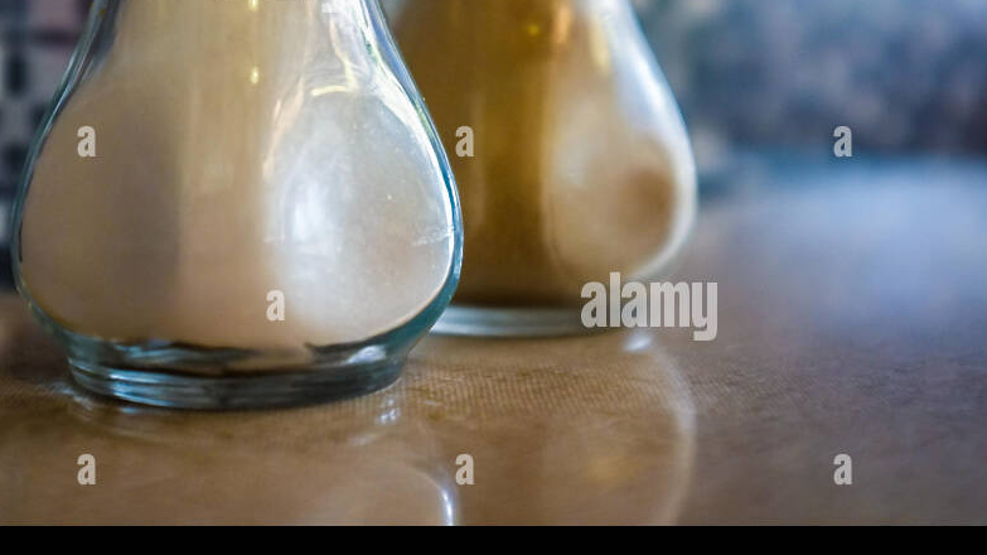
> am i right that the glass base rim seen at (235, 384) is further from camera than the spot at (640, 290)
Nope
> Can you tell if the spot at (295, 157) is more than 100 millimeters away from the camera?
Yep
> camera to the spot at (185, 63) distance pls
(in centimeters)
Roughly 28.4 centimeters from the viewpoint.
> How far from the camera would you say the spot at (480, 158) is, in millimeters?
Its depth is about 334 millimeters.
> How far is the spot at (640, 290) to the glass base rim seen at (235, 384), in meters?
About 0.091 meters, straight-line.
